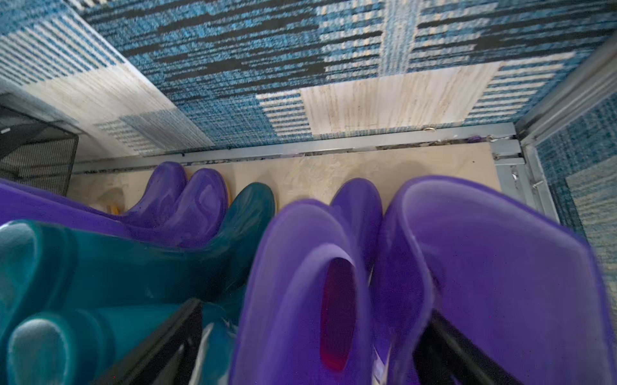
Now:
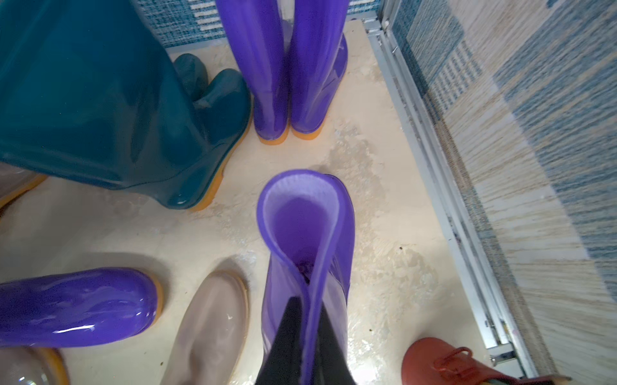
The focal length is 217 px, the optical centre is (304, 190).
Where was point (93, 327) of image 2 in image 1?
out of view
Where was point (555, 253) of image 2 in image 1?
out of view
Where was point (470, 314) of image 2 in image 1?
out of view
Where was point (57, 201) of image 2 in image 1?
hidden
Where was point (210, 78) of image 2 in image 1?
[278, 203]
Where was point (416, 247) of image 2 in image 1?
out of view
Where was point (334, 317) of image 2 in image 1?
moved
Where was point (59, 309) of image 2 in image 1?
out of view
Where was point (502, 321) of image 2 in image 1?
out of view
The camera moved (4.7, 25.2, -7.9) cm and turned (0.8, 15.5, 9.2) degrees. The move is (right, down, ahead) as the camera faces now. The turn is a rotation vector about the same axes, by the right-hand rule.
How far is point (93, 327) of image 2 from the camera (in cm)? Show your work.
Same point in image 1: out of view, so can't triangulate
Depth ≈ 26.8 cm
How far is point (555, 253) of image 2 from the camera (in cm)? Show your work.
Same point in image 1: out of view, so can't triangulate
Depth ≈ 27.5 cm
